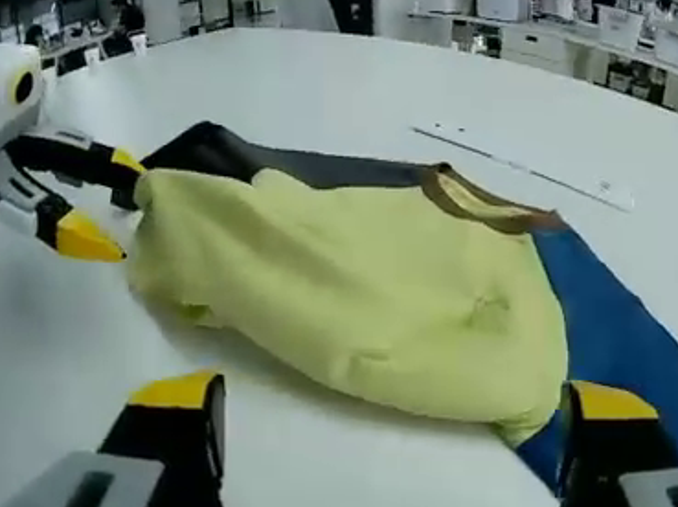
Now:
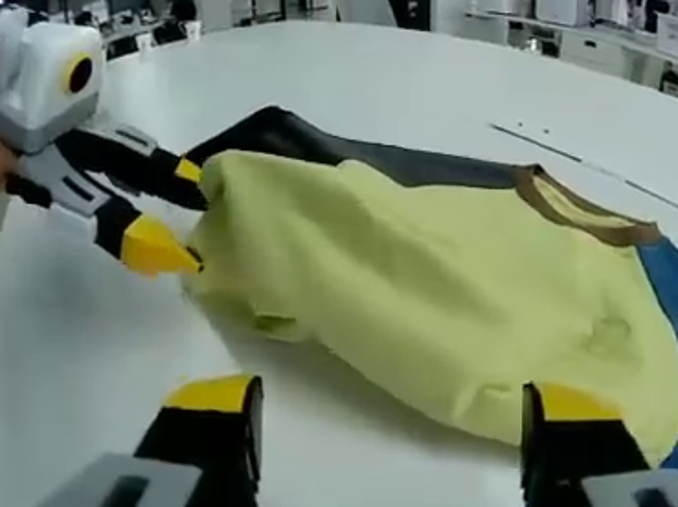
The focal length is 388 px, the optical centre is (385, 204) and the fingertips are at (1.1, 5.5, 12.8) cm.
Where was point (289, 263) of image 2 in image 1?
[203, 260]
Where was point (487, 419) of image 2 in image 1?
[365, 383]
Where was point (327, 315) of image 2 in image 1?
[238, 303]
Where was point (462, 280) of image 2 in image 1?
[359, 271]
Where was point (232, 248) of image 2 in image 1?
[159, 250]
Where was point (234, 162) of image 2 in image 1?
[160, 179]
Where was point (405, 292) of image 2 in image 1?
[307, 283]
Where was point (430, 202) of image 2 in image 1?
[337, 203]
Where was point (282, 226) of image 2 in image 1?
[197, 231]
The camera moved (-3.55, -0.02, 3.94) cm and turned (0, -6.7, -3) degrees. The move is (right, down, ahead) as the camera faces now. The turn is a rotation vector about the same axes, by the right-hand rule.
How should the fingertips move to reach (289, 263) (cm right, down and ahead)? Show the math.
Match in image 1: (203, 260)
Lens distortion: too large to triangulate
Depth by eye ≈ 17.8 cm
Right of the camera ≈ -4.6 cm
Down from the camera ≈ 2.8 cm
From the fingertips = (right, down, depth) − fingertips = (-4.6, 2.8, 17.8) − (1.1, 5.5, 12.8) = (-5.7, -2.7, 5.0) cm
If I closed now, would that point be between the fingertips? no
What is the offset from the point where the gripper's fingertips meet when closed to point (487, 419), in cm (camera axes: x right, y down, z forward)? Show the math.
Match in image 1: (365, 383)
Lens distortion: too large to triangulate
Depth by eye ≈ 13.6 cm
Right of the camera ≈ 4.1 cm
Down from the camera ≈ 8.7 cm
From the fingertips = (right, down, depth) − fingertips = (4.1, 8.7, 13.6) − (1.1, 5.5, 12.8) = (3.0, 3.2, 0.8) cm
If I closed now, would that point be between the fingertips? no
